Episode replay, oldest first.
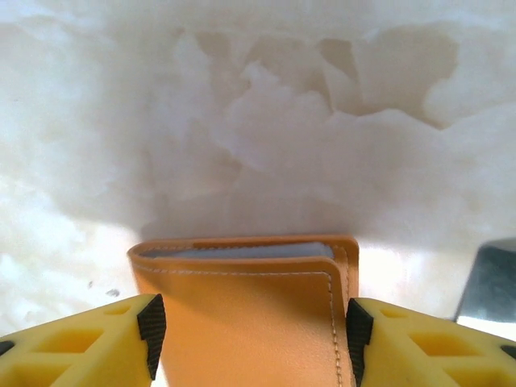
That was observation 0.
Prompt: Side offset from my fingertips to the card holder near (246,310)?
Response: Left by 3mm.

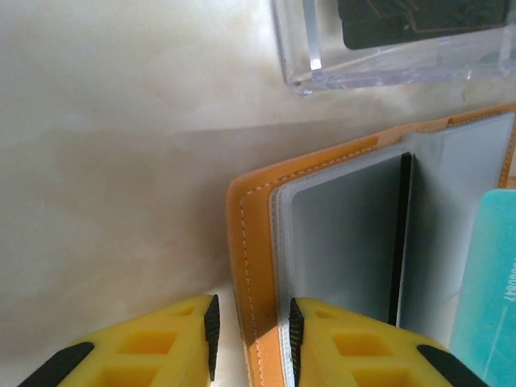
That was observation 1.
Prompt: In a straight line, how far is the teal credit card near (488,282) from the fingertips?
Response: About 69mm.

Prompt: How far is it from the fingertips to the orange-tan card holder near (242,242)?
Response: About 26mm.

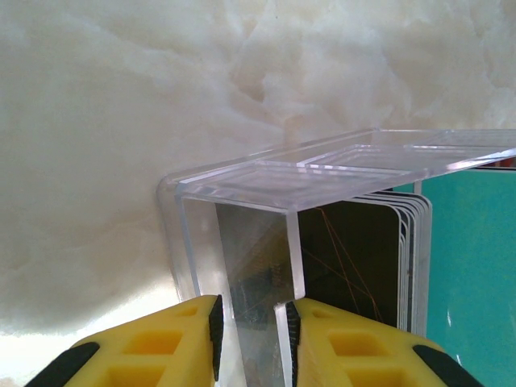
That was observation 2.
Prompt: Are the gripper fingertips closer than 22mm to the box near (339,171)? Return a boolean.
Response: False

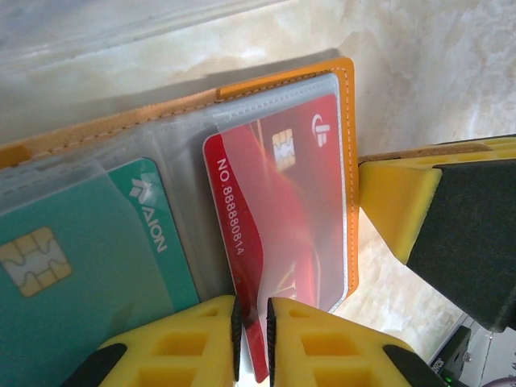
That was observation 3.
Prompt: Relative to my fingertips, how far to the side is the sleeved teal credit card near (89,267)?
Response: Left by 32mm.

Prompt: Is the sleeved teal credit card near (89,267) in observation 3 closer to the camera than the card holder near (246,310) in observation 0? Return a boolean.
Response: True

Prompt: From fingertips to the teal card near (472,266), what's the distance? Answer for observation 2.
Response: About 63mm.

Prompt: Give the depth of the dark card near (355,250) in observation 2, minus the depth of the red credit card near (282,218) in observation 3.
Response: -20mm.

